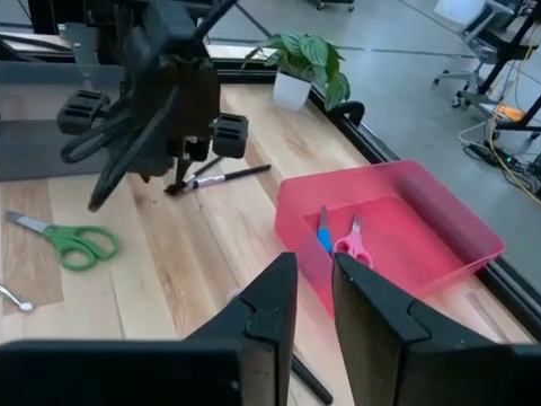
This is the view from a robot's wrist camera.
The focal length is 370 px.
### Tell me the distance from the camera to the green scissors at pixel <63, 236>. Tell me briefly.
Roughly 15.1 inches.

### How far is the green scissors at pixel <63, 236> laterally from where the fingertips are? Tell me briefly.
About 9.4 inches left.

